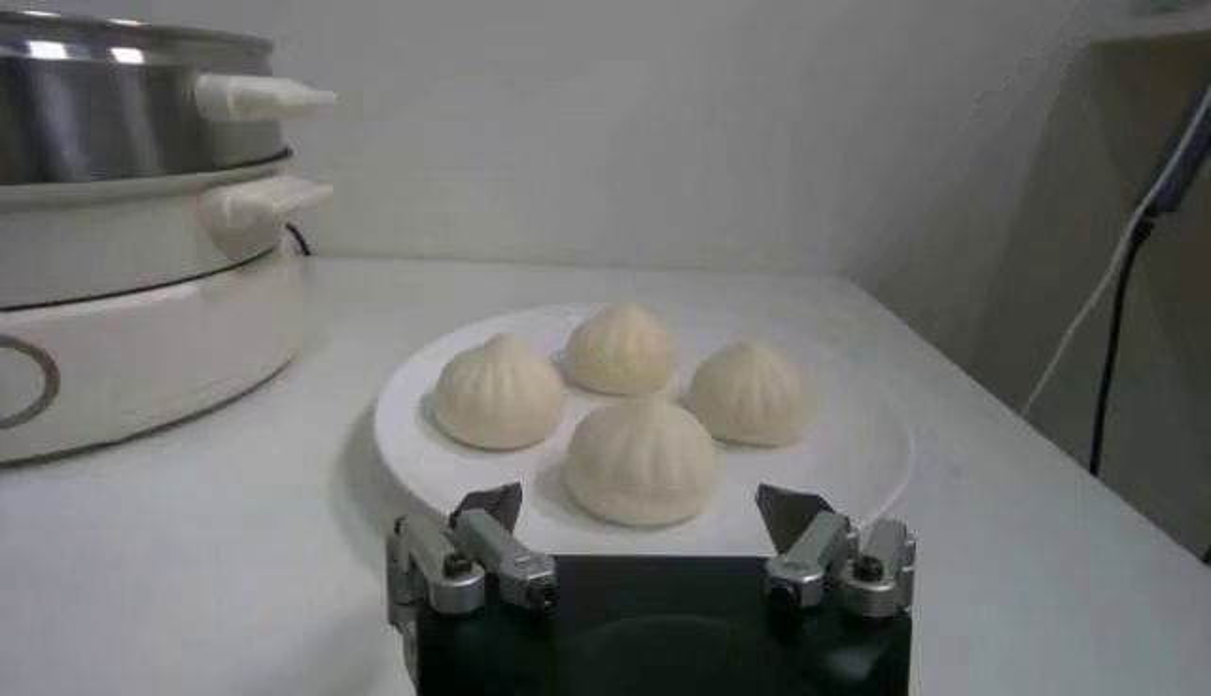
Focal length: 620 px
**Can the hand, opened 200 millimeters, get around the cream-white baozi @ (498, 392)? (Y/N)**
Y

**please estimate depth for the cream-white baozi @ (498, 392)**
33.7 centimeters

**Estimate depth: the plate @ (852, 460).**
34.1 centimeters

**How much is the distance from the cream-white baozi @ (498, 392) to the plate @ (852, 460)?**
19.8 centimeters

